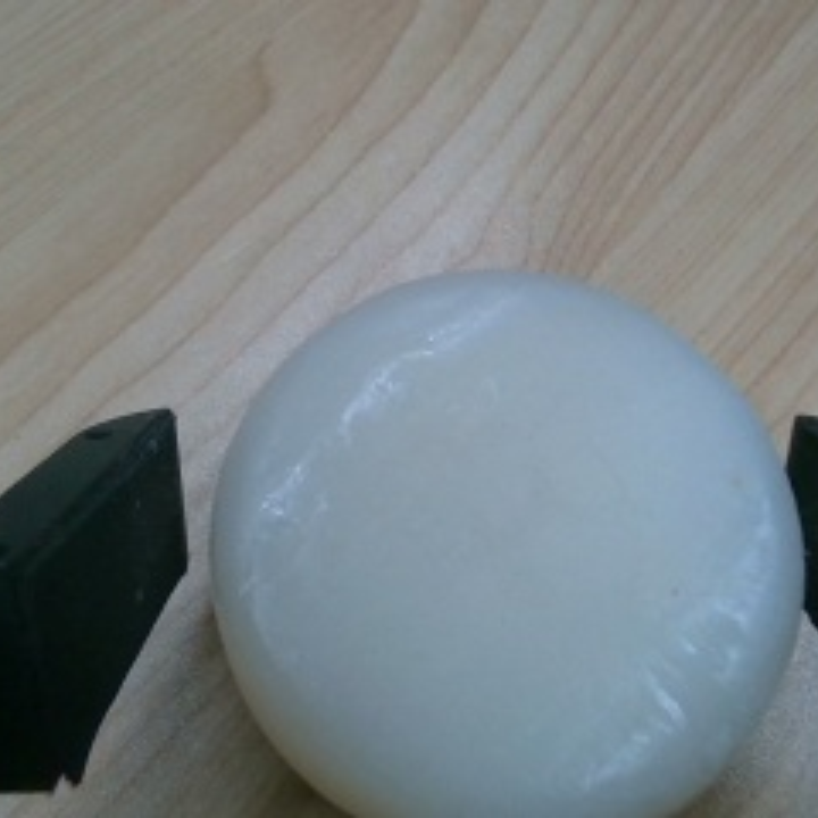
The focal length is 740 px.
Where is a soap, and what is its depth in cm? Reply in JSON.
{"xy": [509, 536], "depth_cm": 7.5}
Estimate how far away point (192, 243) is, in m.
0.135
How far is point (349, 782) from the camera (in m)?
0.072
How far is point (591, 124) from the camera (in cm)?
14.6
